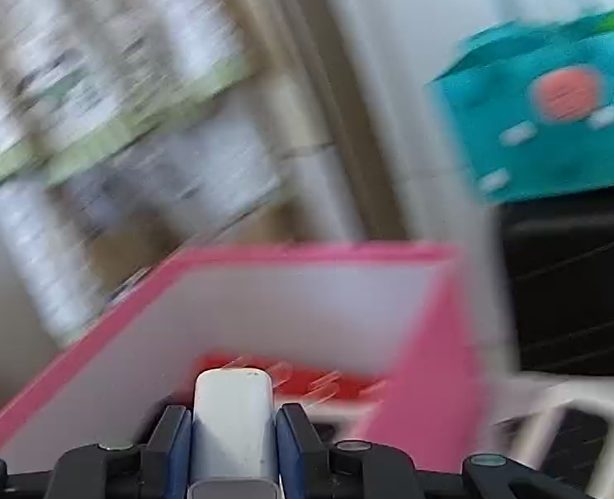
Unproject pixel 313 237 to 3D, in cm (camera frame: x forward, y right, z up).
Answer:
(146.2, 1.5, 2.8)

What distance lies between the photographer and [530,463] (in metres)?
0.285

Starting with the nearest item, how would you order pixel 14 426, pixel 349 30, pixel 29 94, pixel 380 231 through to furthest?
pixel 14 426 → pixel 29 94 → pixel 349 30 → pixel 380 231

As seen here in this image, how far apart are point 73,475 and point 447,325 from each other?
241 millimetres

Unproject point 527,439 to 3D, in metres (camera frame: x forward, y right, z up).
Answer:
(0.301, 0.120, -0.098)

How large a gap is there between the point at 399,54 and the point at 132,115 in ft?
1.558

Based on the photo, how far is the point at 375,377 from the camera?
1.267 feet

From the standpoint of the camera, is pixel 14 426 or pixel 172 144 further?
pixel 172 144

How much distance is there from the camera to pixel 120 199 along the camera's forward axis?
1.656 meters

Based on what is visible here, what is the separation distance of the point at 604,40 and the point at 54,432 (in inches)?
28.64

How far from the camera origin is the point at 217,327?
447 millimetres

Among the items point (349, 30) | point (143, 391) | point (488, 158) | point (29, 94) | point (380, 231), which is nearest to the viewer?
point (143, 391)

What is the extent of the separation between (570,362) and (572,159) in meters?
0.300

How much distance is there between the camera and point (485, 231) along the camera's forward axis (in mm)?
1112

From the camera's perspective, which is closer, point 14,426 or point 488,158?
point 14,426

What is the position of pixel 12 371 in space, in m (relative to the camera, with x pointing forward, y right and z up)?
(1.550, -0.816, -0.338)

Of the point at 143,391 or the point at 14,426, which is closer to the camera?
the point at 14,426

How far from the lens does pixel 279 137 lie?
1345 millimetres

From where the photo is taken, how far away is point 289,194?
1.403 m

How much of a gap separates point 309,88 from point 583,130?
0.634 m

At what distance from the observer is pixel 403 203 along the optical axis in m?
1.166

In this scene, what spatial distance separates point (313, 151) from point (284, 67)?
0.196 m

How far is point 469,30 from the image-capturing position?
929 millimetres
